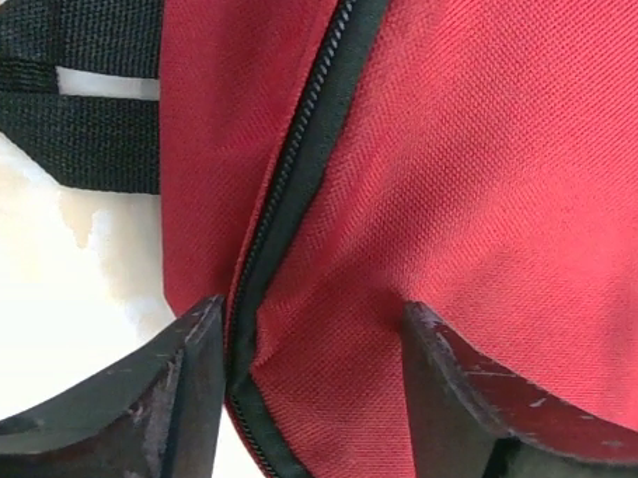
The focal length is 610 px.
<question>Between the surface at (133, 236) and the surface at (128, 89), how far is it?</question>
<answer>41 millimetres</answer>
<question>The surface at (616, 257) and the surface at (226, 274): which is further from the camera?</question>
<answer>The surface at (616, 257)</answer>
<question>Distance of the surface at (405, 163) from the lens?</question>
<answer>137 millimetres</answer>
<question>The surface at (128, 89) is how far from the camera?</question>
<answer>162 millimetres</answer>
